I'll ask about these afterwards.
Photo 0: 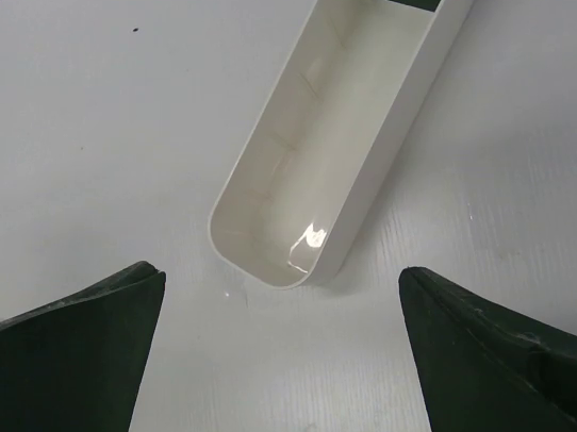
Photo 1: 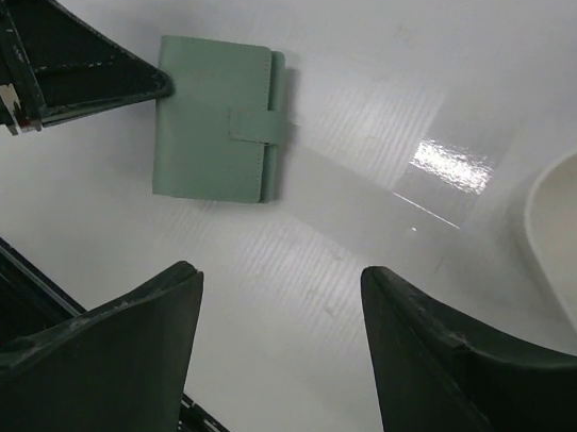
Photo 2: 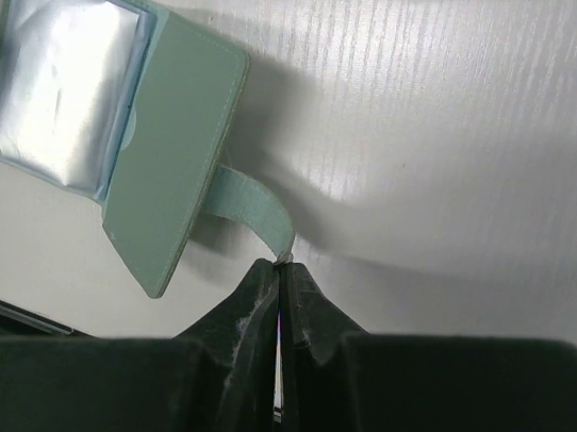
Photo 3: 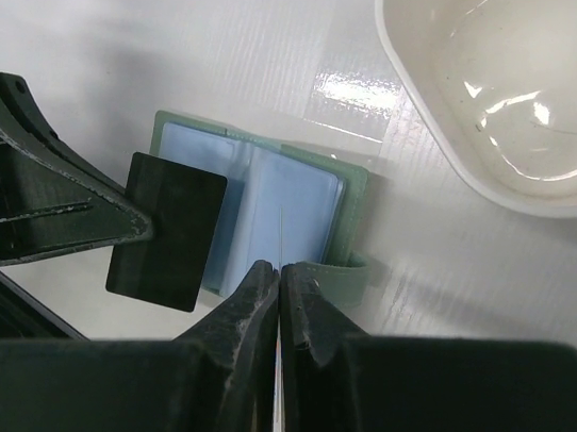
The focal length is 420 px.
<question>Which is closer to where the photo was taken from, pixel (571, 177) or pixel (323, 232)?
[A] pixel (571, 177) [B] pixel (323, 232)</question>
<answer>A</answer>
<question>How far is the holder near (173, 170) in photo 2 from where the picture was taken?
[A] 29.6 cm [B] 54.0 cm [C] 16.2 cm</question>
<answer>C</answer>
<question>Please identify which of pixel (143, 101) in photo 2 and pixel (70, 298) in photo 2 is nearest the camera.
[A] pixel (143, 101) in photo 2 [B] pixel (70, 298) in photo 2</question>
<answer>A</answer>
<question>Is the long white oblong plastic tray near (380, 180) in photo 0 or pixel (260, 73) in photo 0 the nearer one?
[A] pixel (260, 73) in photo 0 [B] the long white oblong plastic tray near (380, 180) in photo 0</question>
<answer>B</answer>
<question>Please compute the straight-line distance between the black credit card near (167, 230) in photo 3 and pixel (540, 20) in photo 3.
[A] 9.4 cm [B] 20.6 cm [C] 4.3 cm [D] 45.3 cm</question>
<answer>B</answer>
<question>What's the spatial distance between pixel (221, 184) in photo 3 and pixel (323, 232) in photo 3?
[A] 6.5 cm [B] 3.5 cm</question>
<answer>A</answer>
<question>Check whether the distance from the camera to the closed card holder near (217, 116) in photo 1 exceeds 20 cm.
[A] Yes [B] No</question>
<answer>A</answer>
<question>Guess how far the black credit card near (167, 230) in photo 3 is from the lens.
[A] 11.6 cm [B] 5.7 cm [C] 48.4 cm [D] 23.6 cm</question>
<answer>D</answer>
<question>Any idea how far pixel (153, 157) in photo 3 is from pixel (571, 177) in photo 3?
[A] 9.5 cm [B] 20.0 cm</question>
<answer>B</answer>
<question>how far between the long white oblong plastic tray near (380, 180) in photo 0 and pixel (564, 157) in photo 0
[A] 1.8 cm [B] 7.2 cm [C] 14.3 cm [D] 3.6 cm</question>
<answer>C</answer>
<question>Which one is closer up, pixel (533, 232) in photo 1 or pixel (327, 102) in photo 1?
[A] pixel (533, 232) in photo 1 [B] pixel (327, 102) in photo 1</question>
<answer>A</answer>
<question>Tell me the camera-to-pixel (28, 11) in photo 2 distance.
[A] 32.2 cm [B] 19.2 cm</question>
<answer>B</answer>
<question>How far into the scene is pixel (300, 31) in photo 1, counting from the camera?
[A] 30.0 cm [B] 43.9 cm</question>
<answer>A</answer>
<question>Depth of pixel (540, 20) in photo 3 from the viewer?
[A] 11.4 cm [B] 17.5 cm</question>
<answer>B</answer>
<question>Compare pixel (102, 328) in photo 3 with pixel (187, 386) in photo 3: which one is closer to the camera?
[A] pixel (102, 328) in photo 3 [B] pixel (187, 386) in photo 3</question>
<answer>B</answer>
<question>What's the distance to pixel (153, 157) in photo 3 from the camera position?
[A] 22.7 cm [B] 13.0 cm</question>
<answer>A</answer>
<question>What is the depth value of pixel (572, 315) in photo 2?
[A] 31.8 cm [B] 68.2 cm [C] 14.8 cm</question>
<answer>C</answer>
